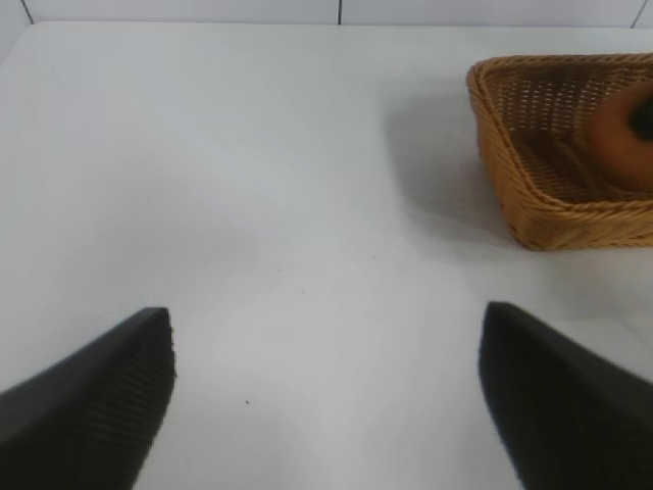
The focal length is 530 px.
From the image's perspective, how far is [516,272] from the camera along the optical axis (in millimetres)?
435

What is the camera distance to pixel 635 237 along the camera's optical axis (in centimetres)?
42.9

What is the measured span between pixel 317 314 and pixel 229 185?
162 mm

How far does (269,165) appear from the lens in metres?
0.508

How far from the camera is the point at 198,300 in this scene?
1.334 ft

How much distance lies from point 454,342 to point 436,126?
25.4 cm

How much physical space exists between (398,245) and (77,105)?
1.206 feet

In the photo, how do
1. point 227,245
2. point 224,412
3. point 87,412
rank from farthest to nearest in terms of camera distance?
1. point 227,245
2. point 224,412
3. point 87,412

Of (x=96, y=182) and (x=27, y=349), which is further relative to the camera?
(x=96, y=182)

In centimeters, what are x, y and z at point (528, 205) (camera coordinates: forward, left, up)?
(38.1, -14.0, 1.8)

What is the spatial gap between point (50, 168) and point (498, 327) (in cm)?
49.0

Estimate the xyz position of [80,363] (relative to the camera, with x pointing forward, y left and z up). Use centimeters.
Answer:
(9.1, 4.3, -2.3)

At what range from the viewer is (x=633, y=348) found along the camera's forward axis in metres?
0.393

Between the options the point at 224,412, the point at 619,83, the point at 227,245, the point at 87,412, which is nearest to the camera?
the point at 87,412

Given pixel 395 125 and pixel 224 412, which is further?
pixel 395 125

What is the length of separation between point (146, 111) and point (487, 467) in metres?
0.455

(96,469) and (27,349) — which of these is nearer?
(96,469)

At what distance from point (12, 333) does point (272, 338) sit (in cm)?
18.7

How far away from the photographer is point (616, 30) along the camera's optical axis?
68.9 centimetres

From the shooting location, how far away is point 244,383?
36.5 centimetres

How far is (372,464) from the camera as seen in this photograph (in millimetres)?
334

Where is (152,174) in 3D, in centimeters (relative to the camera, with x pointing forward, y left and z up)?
(49.5, 16.9, 5.3)

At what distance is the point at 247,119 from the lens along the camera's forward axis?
550mm
